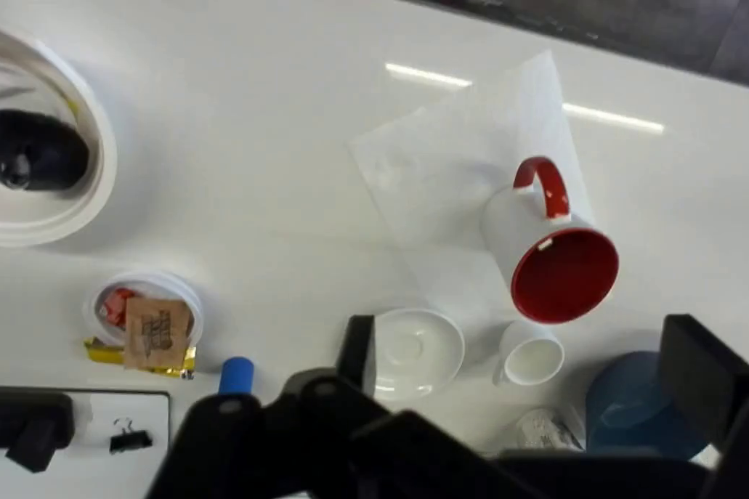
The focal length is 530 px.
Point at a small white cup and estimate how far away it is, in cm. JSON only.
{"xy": [531, 351], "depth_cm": 54.7}
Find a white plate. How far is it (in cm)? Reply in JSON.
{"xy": [418, 336], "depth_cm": 53.6}
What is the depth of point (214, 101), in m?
0.396
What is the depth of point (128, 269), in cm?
45.2
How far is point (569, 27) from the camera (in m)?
1.221
